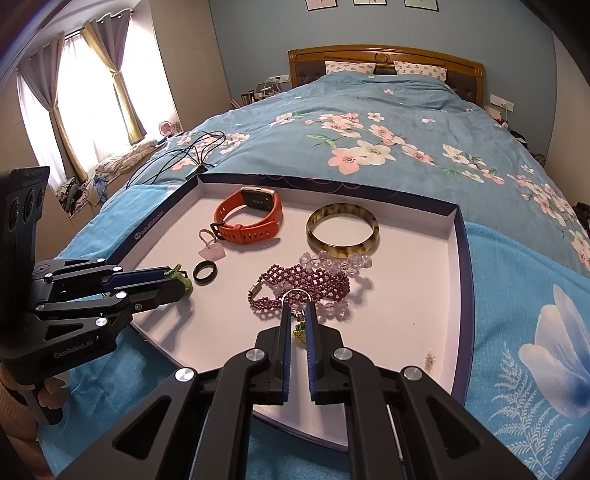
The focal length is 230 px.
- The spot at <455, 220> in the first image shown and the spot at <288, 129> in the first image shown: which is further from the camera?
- The spot at <288, 129> in the first image shown
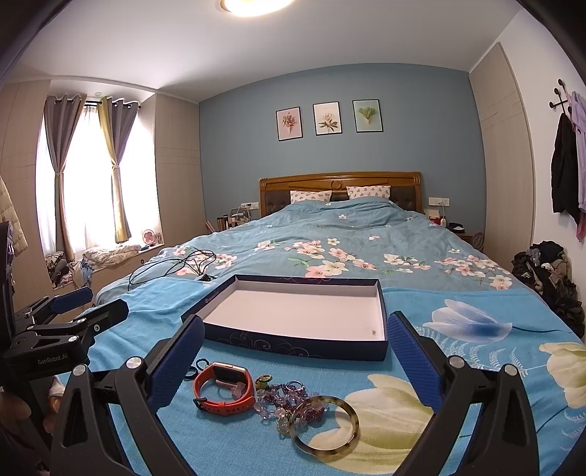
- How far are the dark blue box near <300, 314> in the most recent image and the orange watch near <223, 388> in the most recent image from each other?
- 18.2 cm
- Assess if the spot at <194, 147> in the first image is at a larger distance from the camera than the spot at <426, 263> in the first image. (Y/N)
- Y
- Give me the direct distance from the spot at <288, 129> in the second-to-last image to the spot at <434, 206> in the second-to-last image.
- 47.5 cm
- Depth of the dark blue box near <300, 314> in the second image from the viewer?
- 36.2 cm
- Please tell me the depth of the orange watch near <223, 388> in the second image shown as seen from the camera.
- 21.3 cm
